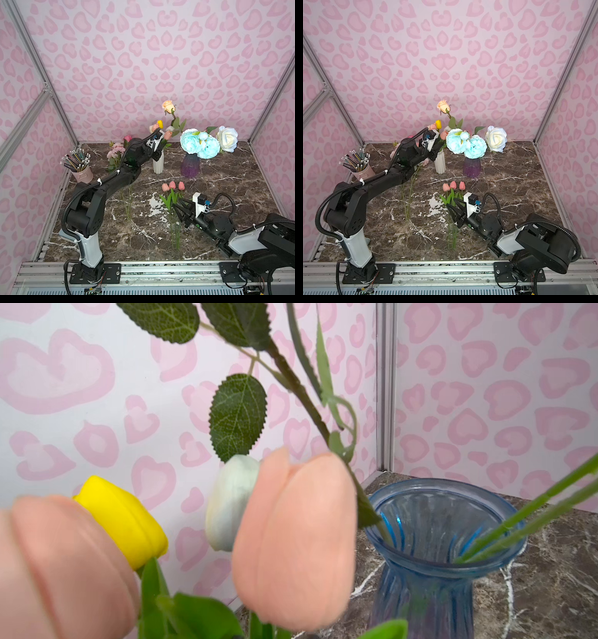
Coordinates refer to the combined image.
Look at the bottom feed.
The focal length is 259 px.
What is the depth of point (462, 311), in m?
0.483
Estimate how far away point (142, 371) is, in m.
0.302
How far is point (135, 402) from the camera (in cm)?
30.4
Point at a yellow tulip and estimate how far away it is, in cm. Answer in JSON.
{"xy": [126, 518], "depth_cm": 10.5}
